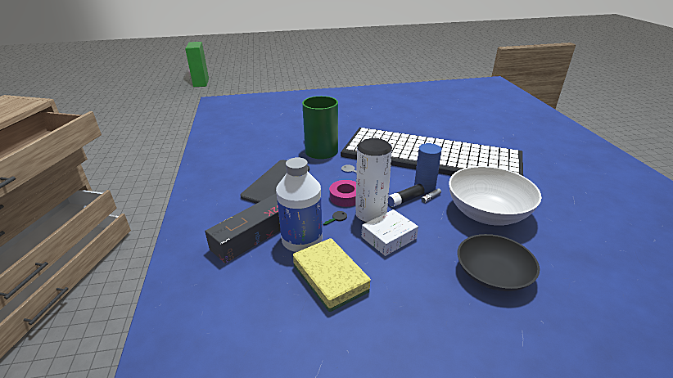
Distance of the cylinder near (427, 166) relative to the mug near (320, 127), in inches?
9.2 in
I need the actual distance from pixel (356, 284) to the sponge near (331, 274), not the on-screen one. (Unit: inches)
1.5 in
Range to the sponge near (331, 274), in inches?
20.7 in
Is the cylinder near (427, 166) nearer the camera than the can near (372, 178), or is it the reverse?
the can
